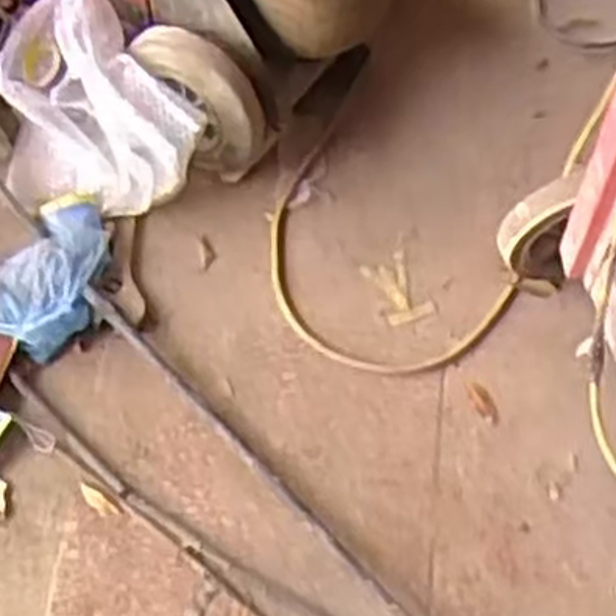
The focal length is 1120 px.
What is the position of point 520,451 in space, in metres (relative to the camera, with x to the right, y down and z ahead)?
(0.241, 0.164, 1.283)

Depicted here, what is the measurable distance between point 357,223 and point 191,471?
38.8 centimetres

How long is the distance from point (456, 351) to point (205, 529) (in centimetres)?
36.8

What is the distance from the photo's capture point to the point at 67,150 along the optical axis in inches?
56.49

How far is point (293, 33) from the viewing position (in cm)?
143.9

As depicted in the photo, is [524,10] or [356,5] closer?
[356,5]

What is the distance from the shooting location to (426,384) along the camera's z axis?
132.3 cm

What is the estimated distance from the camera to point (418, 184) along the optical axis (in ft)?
4.836

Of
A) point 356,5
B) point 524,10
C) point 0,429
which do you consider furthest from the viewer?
point 524,10

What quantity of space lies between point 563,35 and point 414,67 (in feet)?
0.731

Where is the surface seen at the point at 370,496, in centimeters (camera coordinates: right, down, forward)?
(6.9, 20.8, 122.9)

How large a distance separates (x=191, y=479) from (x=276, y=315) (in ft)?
0.788

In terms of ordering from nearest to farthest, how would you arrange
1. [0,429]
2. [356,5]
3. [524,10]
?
[0,429] → [356,5] → [524,10]

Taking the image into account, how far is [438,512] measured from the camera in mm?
1237

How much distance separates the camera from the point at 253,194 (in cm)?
146.0

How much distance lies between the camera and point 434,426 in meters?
1.300

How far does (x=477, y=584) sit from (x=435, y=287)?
375 mm

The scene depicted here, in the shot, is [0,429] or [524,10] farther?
[524,10]

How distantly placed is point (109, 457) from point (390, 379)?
338 mm

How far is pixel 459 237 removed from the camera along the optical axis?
143.4cm

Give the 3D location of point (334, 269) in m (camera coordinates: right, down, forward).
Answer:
(0.032, -0.046, 1.385)

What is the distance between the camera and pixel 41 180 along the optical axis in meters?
1.427
